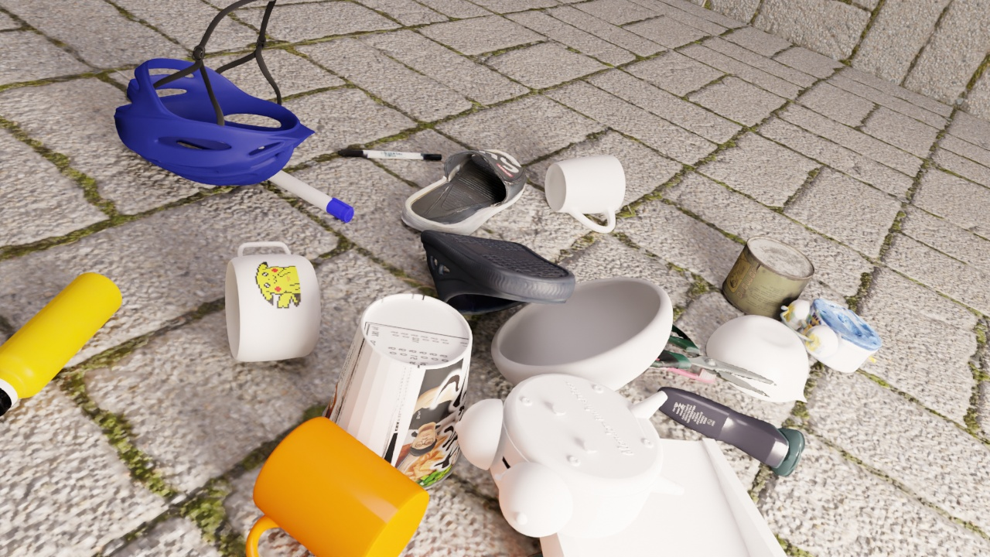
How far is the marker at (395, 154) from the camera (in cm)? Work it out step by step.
Edge pixels: (337, 152), (442, 158)
True size parallel to the image plane: about 14.8 cm
Size in pixels = sqrt((442 - 337)^2 + (158 - 152)^2) = 105 px
Focal length: about 710 px
Depth = focal length * true size / size in pixels = 710 * 14.8 / 105 = 100.1 cm
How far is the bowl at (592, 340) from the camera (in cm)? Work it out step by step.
Edge pixels: (494, 336), (669, 336)
True size parallel to the image plane: about 16.9 cm
Size in pixels = 669 - 494 = 175 px
Depth = focal length * true size / size in pixels = 710 * 16.9 / 175 = 68.6 cm
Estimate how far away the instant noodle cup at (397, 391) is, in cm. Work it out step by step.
Edge pixels: (443, 301), (385, 459)
True size parallel to the image plane: about 13.6 cm
Size in pixels = sqrt((443 - 385)^2 + (459 - 301)^2) = 168 px
Depth = focal length * true size / size in pixels = 710 * 13.6 / 168 = 57.5 cm
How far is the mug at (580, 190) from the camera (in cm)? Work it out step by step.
Edge pixels: (544, 193), (625, 193)
True size parallel to the image plane: about 11.2 cm
Size in pixels = 625 - 544 = 81 px
Depth = focal length * true size / size in pixels = 710 * 11.2 / 81 = 98.2 cm
